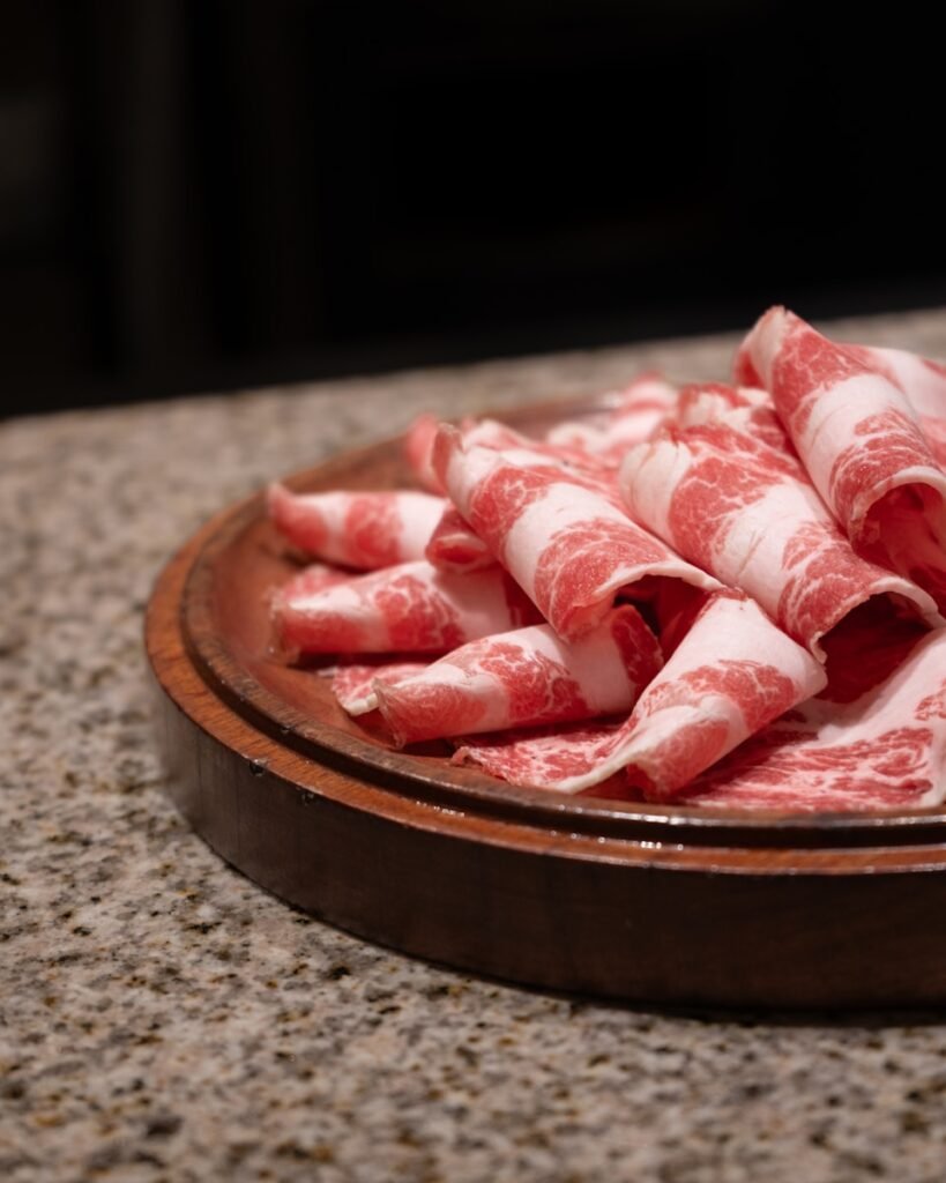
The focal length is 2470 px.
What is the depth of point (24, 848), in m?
0.73
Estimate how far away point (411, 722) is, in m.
0.68
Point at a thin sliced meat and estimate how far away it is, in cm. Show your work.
Position in the image: (675, 711)
Edges: (514, 782), (805, 650)
Size in pixels = √((805 − 514)² + (782 − 650)²) = 320 px
Real size ≈ 8.5 cm
Depth = focal length × real size ÷ size in pixels = 2470 × 8.5 ÷ 320 = 65.6 cm
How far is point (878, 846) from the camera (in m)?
0.60
